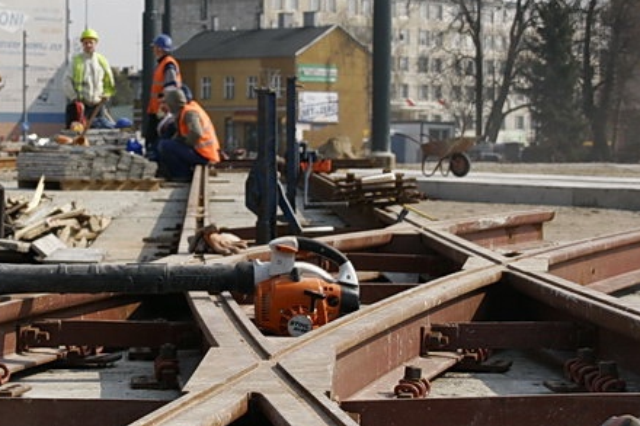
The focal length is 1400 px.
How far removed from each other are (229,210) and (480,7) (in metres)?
57.4

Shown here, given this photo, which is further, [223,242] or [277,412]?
[223,242]

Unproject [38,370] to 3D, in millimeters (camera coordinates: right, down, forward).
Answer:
(-1129, 633, 5591)

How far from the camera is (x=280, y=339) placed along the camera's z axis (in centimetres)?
467

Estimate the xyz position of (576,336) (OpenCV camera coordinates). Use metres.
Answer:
(1.04, 0.50, 5.88)

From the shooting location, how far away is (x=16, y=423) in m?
3.81

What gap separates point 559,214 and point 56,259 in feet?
38.9

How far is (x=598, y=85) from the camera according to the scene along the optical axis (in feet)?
233

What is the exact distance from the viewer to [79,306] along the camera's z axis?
5988 millimetres

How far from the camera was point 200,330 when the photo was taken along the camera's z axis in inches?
213

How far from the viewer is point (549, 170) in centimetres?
3247

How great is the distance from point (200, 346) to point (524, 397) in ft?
6.60

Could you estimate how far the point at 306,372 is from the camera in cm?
394

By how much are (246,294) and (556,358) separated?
1.33m

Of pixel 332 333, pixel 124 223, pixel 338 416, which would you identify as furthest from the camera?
pixel 124 223

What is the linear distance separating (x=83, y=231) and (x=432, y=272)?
11.3 feet

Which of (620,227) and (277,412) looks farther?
(620,227)

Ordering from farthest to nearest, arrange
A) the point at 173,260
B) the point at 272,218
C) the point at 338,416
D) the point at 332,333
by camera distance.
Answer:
1. the point at 272,218
2. the point at 173,260
3. the point at 332,333
4. the point at 338,416

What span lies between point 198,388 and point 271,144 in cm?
565

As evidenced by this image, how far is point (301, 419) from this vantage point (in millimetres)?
3324

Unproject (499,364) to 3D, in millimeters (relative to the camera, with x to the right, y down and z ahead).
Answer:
(741, 626, 5951)

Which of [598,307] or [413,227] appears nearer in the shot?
[598,307]

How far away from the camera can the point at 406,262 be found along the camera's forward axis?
8363 mm
